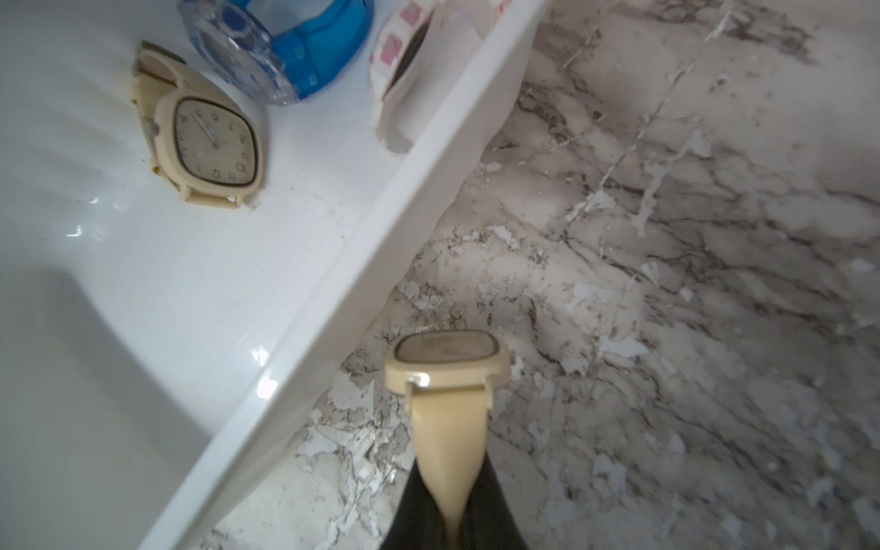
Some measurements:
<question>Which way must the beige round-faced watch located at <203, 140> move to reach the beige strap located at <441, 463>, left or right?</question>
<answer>Right</answer>
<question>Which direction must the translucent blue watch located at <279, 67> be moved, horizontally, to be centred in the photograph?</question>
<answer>Right</answer>
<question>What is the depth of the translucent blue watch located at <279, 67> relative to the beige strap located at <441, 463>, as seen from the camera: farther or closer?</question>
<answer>Farther</answer>
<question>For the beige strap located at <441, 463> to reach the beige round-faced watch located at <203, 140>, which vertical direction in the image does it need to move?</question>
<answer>Up</answer>
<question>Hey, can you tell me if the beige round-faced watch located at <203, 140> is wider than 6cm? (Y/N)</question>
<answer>N</answer>
